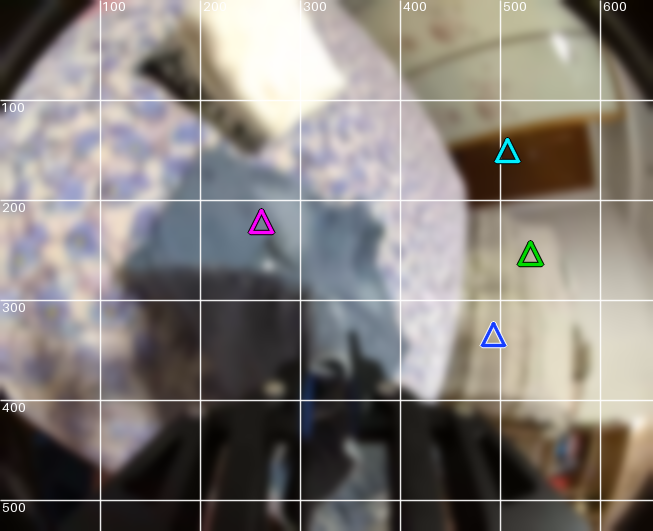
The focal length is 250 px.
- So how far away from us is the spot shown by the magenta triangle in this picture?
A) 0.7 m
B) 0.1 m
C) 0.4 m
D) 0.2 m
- C
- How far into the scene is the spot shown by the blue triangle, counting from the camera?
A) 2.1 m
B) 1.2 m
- B
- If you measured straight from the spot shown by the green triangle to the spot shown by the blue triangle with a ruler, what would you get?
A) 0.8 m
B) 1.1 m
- A
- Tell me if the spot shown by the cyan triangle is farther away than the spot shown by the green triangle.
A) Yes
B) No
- A
